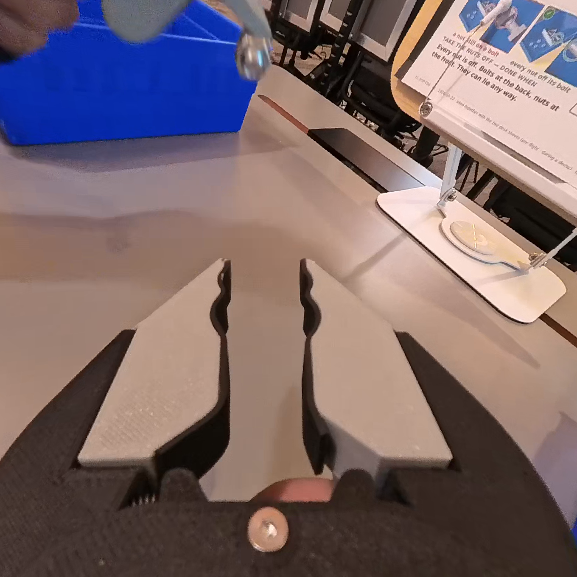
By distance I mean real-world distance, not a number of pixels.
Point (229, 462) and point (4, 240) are 21 centimetres apart.
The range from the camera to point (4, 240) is 23 centimetres.
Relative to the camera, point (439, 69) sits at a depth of 34 centimetres.
